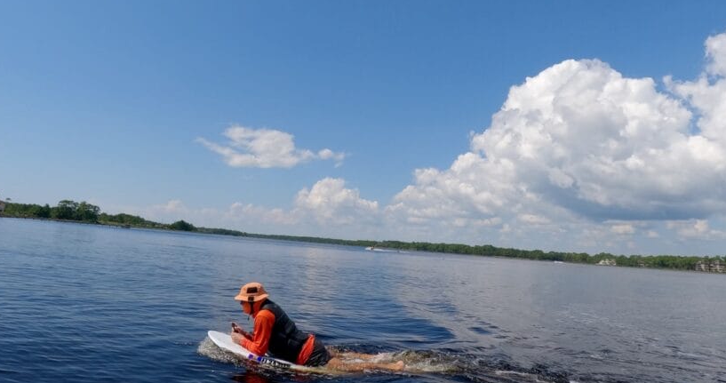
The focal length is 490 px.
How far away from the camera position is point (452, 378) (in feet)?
48.3

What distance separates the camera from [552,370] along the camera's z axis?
17.0 metres

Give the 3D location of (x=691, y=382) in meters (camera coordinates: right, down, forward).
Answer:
(11.07, 6.48, 17.38)

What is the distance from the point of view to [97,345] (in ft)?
46.7

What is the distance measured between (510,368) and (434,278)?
49036mm

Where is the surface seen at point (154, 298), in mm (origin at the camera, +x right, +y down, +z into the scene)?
(-11050, 5658, 25211)

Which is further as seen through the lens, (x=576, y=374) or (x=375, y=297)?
(x=375, y=297)

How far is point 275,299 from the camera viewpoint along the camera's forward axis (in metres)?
30.3

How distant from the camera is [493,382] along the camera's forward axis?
14.5 metres

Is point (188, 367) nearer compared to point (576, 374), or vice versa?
point (188, 367)

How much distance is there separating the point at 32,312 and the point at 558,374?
18851 millimetres

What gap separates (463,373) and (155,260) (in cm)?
4396

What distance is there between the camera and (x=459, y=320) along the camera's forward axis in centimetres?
2838

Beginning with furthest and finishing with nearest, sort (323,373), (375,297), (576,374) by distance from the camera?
1. (375,297)
2. (576,374)
3. (323,373)

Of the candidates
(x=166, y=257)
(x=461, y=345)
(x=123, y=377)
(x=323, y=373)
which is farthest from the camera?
(x=166, y=257)

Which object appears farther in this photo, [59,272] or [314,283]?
[314,283]

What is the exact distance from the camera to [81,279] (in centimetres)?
2883

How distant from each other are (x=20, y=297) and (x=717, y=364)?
2960 centimetres

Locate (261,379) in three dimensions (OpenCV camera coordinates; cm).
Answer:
(-270, 498, 1284)

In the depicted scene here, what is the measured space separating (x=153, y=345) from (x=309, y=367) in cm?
534

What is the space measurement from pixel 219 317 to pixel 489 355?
11.6 metres

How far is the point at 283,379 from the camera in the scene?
13.0 metres

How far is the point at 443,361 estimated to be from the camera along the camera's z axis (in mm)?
16280
